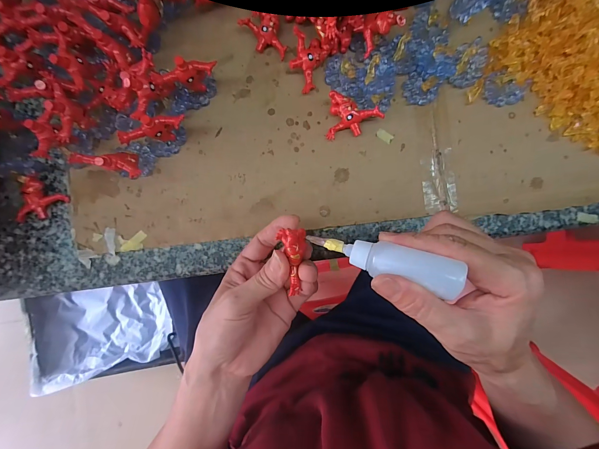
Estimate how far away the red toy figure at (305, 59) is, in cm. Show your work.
Edges: (295, 26), (307, 93)
Real size ~ 6.0 cm
Size in pixels = sqrt((307 - 295)**2 + (93 - 26)**2) = 68 px
Focal length ~ 290 px
Distance = focal length * real size / size in pixels = 290 * 6.0 / 68 = 25.6 cm
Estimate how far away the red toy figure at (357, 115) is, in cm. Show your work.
Edges: (330, 113), (384, 114)
Real size ~ 4.7 cm
Size in pixels = sqrt((384 - 330)**2 + (114 - 113)**2) = 54 px
Distance = focal length * real size / size in pixels = 290 * 4.7 / 54 = 25.2 cm
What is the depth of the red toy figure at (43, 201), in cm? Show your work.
Edges: (23, 199), (69, 199)
Real size ~ 4.3 cm
Size in pixels = 69 - 23 = 46 px
Distance = focal length * real size / size in pixels = 290 * 4.3 / 46 = 27.1 cm
